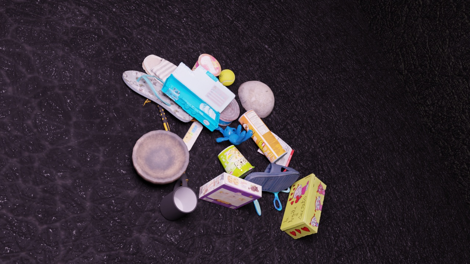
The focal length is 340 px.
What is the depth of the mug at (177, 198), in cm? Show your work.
Edge pixels: (191, 188), (165, 219)
Actual span across the line of sight ≈ 11.6 cm
Span in pixels = sqrt((191 - 165)^2 + (219 - 188)^2) = 40 px
Depth = focal length * actual span / span in pixels = 340 * 11.6 / 40 = 98.6 cm
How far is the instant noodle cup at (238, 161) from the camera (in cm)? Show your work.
Edge pixels: (222, 150), (246, 175)
Actual span across the line of sight ≈ 11.9 cm
Span in pixels = sqrt((246 - 222)^2 + (175 - 150)^2) = 35 px
Depth = focal length * actual span / span in pixels = 340 * 11.9 / 35 = 115.6 cm
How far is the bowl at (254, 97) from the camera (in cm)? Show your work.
Edge pixels: (259, 81), (259, 117)
Actual span across the line of sight ≈ 15.3 cm
Span in pixels = 117 - 81 = 36 px
Depth = focal length * actual span / span in pixels = 340 * 15.3 / 36 = 144.5 cm
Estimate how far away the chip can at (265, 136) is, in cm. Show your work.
Edge pixels: (244, 113), (279, 159)
Actual span across the line of sight ≈ 22.4 cm
Span in pixels = sqrt((279 - 244)^2 + (159 - 113)^2) = 58 px
Depth = focal length * actual span / span in pixels = 340 * 22.4 / 58 = 131.3 cm
